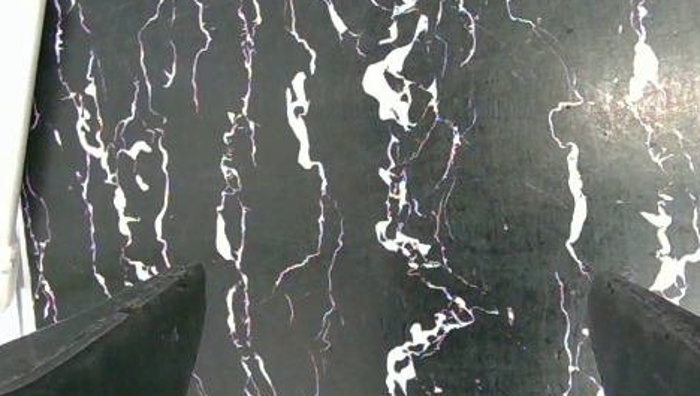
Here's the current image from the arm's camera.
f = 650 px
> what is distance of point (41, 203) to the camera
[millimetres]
429 mm.
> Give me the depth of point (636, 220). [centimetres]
29.5 cm.
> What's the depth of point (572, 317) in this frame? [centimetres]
30.8 cm.
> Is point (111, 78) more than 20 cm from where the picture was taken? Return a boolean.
True
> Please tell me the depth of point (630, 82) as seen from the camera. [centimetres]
29.3 cm.
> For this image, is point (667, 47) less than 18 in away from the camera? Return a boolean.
True
